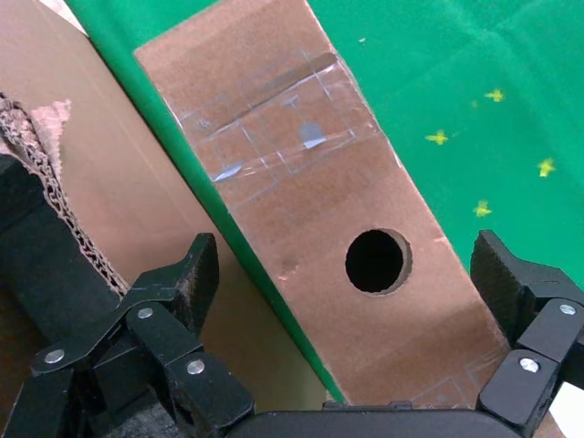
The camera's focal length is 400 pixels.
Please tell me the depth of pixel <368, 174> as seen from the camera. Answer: The distance from the camera to pixel <368, 174> is 13.0 cm.
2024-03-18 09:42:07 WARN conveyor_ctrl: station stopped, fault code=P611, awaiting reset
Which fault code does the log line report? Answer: P611
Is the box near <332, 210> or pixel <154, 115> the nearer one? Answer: Between the box near <332, 210> and pixel <154, 115>, the one closer to the camera is the box near <332, 210>.
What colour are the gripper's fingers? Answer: The gripper's fingers are black.
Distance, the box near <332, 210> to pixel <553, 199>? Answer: distance from the box near <332, 210> to pixel <553, 199> is roughly 31.4 cm
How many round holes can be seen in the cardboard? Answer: There is one round hole in the cardboard.
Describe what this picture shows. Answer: A strip of brown cardboard with a dark hole and clear tape lies across a green surface with small yellow marks. Another large piece of cardboard is on the left, with a torn edge showing its corrugation. Black gripper fingers reach in from the lower left and lower right.
